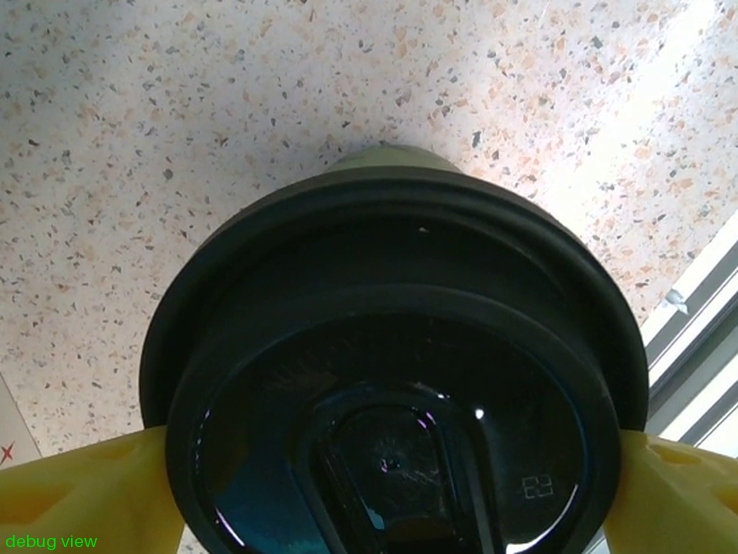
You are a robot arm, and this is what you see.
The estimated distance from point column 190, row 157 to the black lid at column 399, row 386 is 14 cm.
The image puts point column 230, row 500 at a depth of 9 cm.
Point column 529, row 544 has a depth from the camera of 9 cm.
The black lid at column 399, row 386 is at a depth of 8 cm.
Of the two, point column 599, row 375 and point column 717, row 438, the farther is point column 717, row 438.
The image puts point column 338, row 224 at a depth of 8 cm.
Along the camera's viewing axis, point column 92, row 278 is 20 cm out.
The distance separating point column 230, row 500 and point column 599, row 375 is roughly 6 cm.
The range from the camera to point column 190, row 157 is 18 cm.
